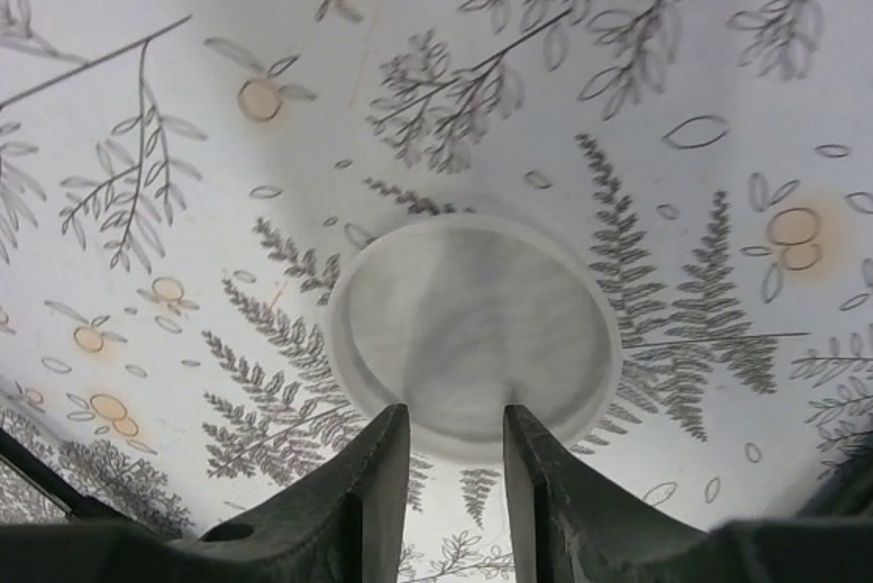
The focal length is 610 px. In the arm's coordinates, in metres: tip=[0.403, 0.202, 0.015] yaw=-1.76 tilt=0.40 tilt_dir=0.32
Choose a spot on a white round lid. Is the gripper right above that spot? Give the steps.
White round lid: pixel (464, 316)
Going straight down, the gripper lands at: (456, 408)
Offset right in the picture: about 0.002 m
Offset up in the picture: about 0.027 m
Picture right, in the arm's axes = (cos(yaw), sin(yaw)) = (cos(-1.76), sin(-1.76)) = (-0.188, -0.982)
Picture up, in the arm's axes = (-sin(yaw), cos(yaw)) = (0.982, -0.188)
Move = offset right * picture right + offset up * picture up = 0.002 * (-0.188, -0.982) + 0.027 * (0.982, -0.188) = (0.026, -0.007) m
New position = tip + move = (0.403, 0.202) + (0.026, -0.007) = (0.429, 0.195) m
Length of the move = sqrt(0.026^2 + (-0.007)^2) = 0.027 m
Lined up (within 0.02 m)? 0.027 >= 0.02, so no
